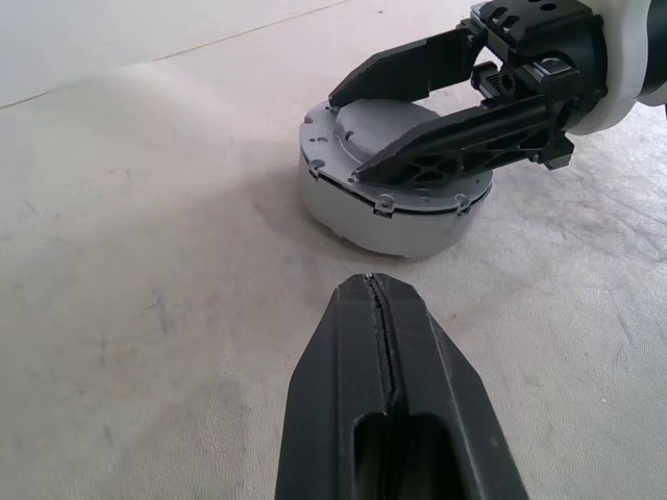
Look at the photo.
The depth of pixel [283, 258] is 165 millimeters.
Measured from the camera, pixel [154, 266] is 154 millimeters away.
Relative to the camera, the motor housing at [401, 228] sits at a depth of 155 millimeters.
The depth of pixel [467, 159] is 141 millimeters.
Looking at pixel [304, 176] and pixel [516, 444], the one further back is pixel [304, 176].
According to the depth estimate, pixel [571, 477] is 118 millimeters from the camera.
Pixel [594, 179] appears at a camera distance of 235 millimeters.
